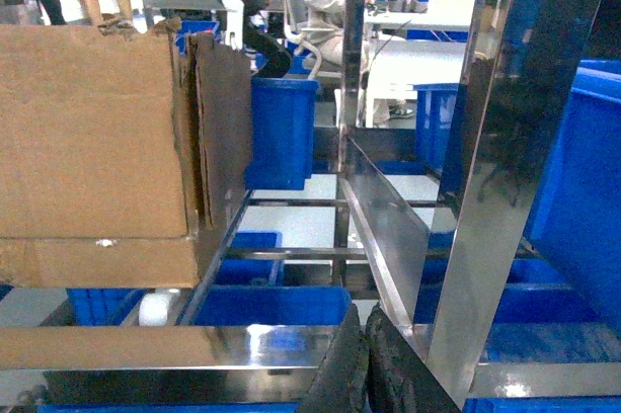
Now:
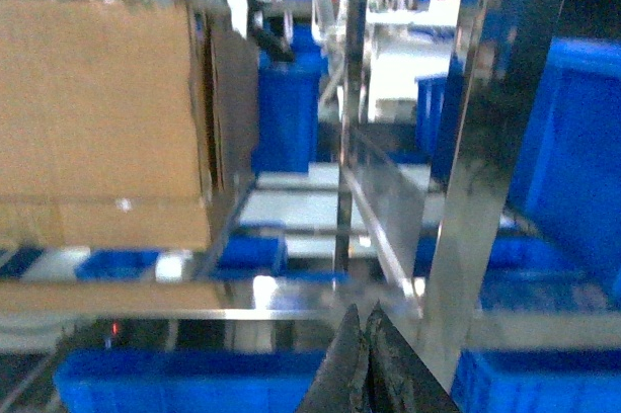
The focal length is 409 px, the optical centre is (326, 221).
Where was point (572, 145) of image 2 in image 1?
[582, 172]
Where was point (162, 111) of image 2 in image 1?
[143, 145]
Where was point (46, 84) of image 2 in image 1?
[16, 118]
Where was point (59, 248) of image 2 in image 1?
[36, 288]
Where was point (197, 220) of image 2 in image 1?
[183, 257]
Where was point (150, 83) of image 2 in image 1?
[130, 115]
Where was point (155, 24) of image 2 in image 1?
[134, 53]
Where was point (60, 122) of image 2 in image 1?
[33, 158]
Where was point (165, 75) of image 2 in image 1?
[146, 107]
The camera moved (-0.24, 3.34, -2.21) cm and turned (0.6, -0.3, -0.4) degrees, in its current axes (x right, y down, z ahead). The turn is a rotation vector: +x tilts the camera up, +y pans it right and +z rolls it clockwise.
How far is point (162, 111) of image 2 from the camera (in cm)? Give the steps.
Same point in image 1: (143, 145)
Lens distortion: small
With the camera's turn undone = (143, 145) rotated by (-0.6, 0.3, 0.4) degrees = (146, 148)
Disparity in y = 148 - 111 = 37 px
Pixels from centre = 148 - 221 = -73 px
Depth = (focal length * move down - pixels from centre * move ahead) / disparity = (409 * 3.34 - (-73) * (-2.21)) / 37 = (1366.06 - 161.33) / 37 = 1204.73 / 37 = 32.6 cm
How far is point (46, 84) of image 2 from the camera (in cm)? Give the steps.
Same point in image 1: (16, 118)
Lens distortion: small
With the camera's turn undone = (16, 118) rotated by (-0.6, 0.3, 0.4) degrees = (21, 121)
Disparity in y = 121 - 84 = 37 px
Pixels from centre = 121 - 221 = -100 px
Depth = (focal length * move down - pixels from centre * move ahead) / disparity = (409 * 3.34 - (-100) * (-2.21)) / 37 = (1366.06 - 221) / 37 = 1145.06 / 37 = 30.9 cm
